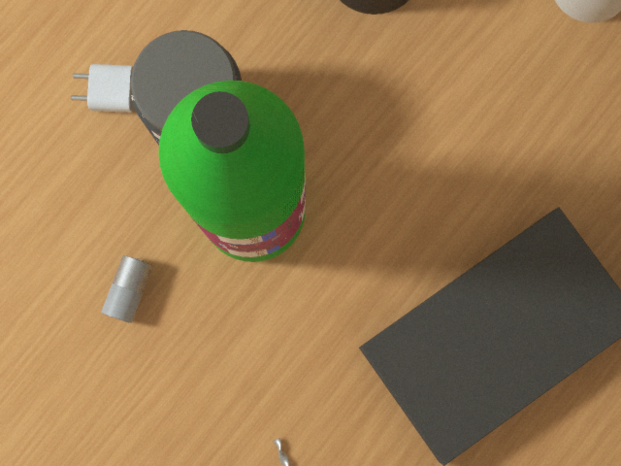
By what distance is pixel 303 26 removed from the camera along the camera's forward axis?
84.2 cm

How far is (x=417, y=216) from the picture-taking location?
2.693ft

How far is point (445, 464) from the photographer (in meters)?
0.76

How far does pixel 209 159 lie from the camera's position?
0.54 metres

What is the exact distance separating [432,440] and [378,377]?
7.0 cm

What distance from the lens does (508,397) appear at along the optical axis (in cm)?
76.9

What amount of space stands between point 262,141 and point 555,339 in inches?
13.56

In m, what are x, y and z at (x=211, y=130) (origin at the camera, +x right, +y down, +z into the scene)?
(-0.052, -0.054, 0.512)

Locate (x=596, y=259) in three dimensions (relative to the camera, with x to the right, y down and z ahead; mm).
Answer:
(229, 21, 783)

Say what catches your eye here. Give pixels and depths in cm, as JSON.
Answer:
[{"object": "charger", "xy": [108, 88], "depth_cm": 81.1}]

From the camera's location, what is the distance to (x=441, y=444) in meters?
0.76

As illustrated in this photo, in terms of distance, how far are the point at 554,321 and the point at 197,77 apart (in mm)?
337

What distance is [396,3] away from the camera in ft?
2.72

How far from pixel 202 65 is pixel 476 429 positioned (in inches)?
13.78

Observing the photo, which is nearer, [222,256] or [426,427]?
[426,427]

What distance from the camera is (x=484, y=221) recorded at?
2.691ft
